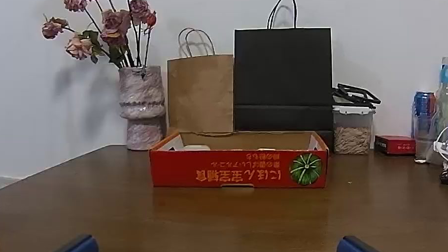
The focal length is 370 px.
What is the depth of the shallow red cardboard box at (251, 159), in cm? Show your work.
Actual span ≈ 32.0 cm
Opposite edges: (150, 159), (327, 159)
Span in the image = 327 - 150 = 177 px
Depth = focal length · actual span / span in the image = 370 · 32.0 / 177 = 66.9 cm
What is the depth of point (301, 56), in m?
0.878
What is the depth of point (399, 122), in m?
0.950
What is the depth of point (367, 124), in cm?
88.0
